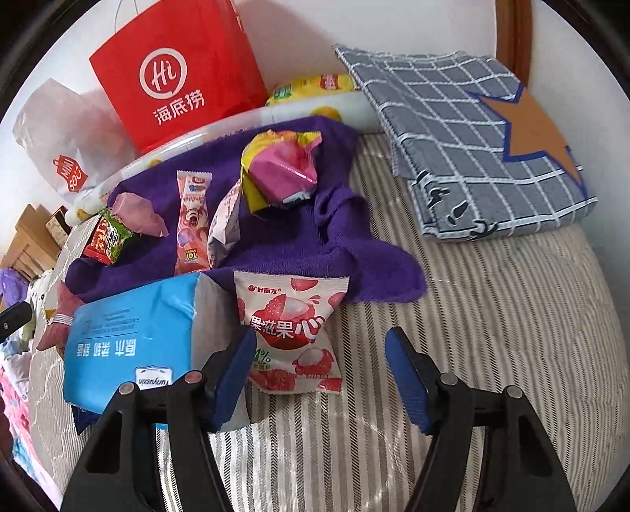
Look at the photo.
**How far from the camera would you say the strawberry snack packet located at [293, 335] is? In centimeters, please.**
It's roughly 12.5 centimeters from the lens.

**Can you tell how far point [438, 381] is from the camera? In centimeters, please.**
Point [438, 381] sits about 7.1 centimeters away.

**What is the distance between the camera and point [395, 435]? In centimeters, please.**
Maybe 10.9 centimeters.

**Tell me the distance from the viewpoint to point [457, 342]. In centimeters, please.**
It's about 13.1 centimeters away.

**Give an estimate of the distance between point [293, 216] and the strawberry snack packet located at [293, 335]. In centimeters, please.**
Estimated: 10.4 centimeters.

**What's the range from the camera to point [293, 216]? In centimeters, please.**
Close to 19.3 centimeters.

